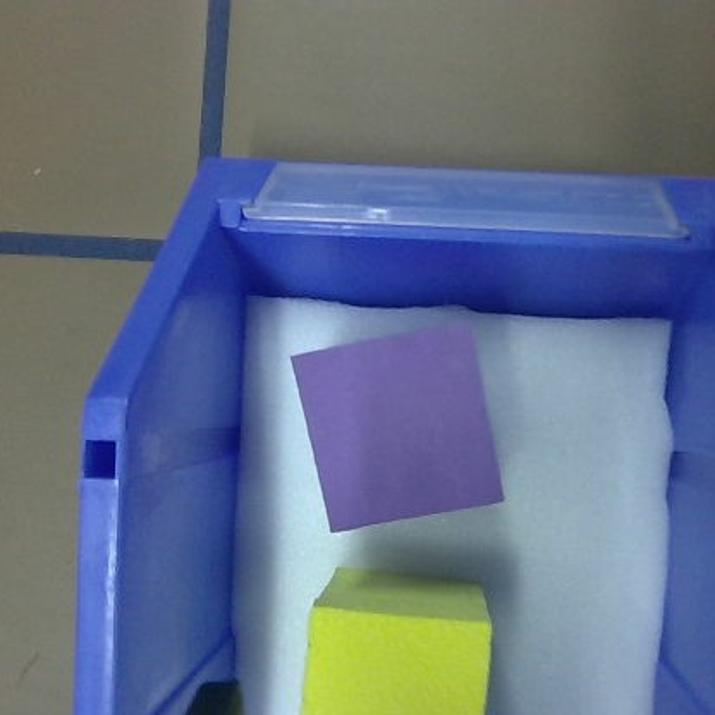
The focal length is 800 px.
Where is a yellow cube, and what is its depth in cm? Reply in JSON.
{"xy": [392, 714], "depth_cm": 25.3}
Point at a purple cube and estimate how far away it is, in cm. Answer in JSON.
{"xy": [399, 430], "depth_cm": 27.3}
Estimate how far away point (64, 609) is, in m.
0.35
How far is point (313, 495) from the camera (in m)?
0.31
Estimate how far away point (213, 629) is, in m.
0.30
